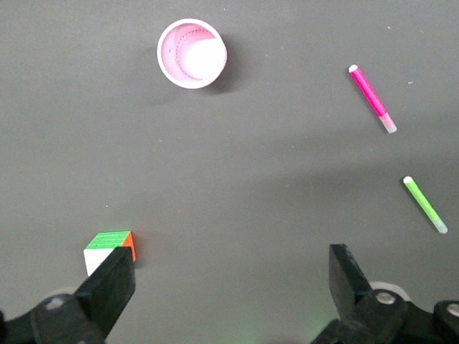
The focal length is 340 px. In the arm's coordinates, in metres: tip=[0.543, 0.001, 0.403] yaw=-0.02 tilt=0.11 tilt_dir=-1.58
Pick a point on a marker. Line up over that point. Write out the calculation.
Marker: pixel (355, 71)
Going straight down, the gripper lands at: (247, 129)
Error right in the image ≈ 0.176 m
Error up in the image ≈ 0.092 m
Image right, in the arm's axes = (cos(yaw), sin(yaw)) = (cos(-0.02), sin(-0.02)) = (1.000, -0.020)
Image up, in the arm's axes = (-sin(yaw), cos(yaw)) = (0.020, 1.000)
Move = error right * image right + error up * image up = 0.176 * (1.000, -0.020) + 0.092 * (0.020, 1.000) = (0.178, 0.088) m
Goal = tip + move = (0.543, 0.001) + (0.178, 0.088) = (0.721, 0.089) m
Length of the move = sqrt(0.178^2 + 0.088^2) = 0.199 m
Already lined up (within 0.02 m)? 0.199 >= 0.02, so no
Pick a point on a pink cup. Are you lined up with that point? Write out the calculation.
Pink cup: pixel (191, 46)
Going straight down, the gripper lands at: (247, 129)
Error right in the image ≈ -0.085 m
Error up in the image ≈ 0.135 m
Image right, in the arm's axes = (cos(yaw), sin(yaw)) = (cos(-0.02), sin(-0.02)) = (1.000, -0.020)
Image up, in the arm's axes = (-sin(yaw), cos(yaw)) = (0.020, 1.000)
Move = error right * image right + error up * image up = -0.085 * (1.000, -0.020) + 0.135 * (0.020, 1.000) = (-0.082, 0.137) m
Goal = tip + move = (0.543, 0.001) + (-0.082, 0.137) = (0.461, 0.138) m
Length of the move = sqrt((-0.082)^2 + 0.137^2) = 0.160 m
Lined up (within 0.02 m)? 0.160 >= 0.02, so no
